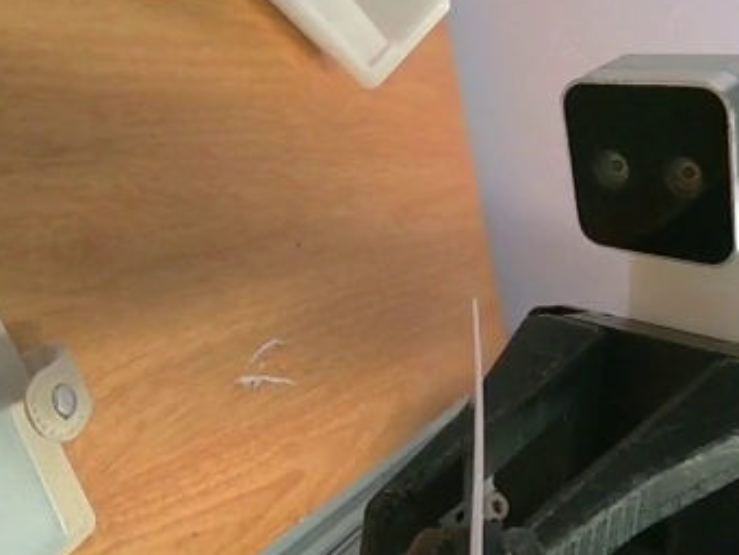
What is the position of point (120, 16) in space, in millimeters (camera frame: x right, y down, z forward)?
(-99, -106, 355)

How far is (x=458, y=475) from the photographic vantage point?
156 millimetres

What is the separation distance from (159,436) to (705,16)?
56.7cm

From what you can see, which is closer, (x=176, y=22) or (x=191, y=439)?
(x=191, y=439)

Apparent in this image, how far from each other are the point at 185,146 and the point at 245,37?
87 mm

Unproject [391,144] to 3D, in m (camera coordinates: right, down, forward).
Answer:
(0.016, -0.090, 0.577)

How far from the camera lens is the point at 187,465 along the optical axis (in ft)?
1.139

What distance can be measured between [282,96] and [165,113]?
100 mm

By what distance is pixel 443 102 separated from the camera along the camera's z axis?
687 millimetres

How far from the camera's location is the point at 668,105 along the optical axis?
0.553ft

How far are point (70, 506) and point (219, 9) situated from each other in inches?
9.60

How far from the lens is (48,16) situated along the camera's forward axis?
0.320 m

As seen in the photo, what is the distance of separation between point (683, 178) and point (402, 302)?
1.272 ft

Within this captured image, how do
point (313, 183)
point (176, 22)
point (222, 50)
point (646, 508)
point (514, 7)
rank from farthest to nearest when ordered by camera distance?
point (514, 7) → point (313, 183) → point (222, 50) → point (176, 22) → point (646, 508)

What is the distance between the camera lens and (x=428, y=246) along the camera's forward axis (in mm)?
610

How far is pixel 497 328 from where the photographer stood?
722 mm

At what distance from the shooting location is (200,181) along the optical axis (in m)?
0.384

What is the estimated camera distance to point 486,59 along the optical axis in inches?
29.61

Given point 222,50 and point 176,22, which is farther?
point 222,50

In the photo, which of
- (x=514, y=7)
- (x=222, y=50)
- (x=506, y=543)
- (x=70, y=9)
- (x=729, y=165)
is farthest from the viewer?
(x=514, y=7)

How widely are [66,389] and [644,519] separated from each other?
0.184 m

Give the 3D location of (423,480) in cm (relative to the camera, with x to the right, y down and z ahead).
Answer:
(1.0, 3.6, 15.2)

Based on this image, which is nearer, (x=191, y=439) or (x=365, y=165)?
(x=191, y=439)
